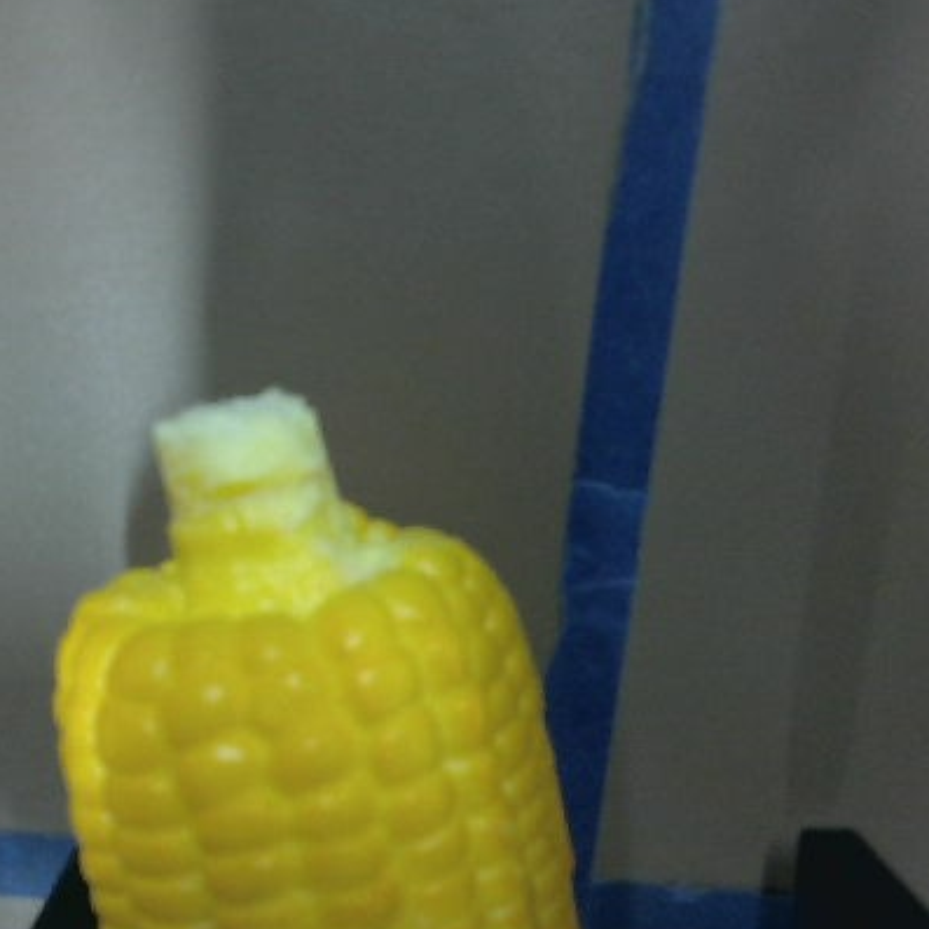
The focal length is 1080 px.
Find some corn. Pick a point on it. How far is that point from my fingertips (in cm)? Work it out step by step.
Where the fingertips would meet: at (457, 861), depth ~ 16.0 cm
Corn: at (307, 761), depth ~ 10.0 cm
Ahead = object depth - fingertip depth = 10.0 - 16.0 = -6.0 cm
Right of the fingertips ~ -1.8 cm
Down from the fingertips ~ -3.1 cm
Total distance = sqrt(ahead**2 + right**2 + down**2) = sqrt((-6.0)**2 + (-1.8)**2 + (-3.1)**2) = 7.0 cm
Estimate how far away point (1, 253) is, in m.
0.14
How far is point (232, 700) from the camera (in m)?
0.10
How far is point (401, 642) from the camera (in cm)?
10.3
